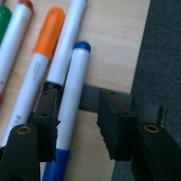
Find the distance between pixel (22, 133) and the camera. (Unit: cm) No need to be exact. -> About 6 cm from the camera.
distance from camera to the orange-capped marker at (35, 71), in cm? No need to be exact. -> The orange-capped marker at (35, 71) sits about 13 cm away.
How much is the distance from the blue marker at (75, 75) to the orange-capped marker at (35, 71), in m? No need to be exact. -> About 0.03 m.
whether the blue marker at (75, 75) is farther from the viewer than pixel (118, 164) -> No.
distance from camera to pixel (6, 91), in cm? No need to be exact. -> Roughly 14 cm from the viewpoint.
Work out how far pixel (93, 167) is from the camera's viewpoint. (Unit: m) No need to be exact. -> 0.14 m or so.
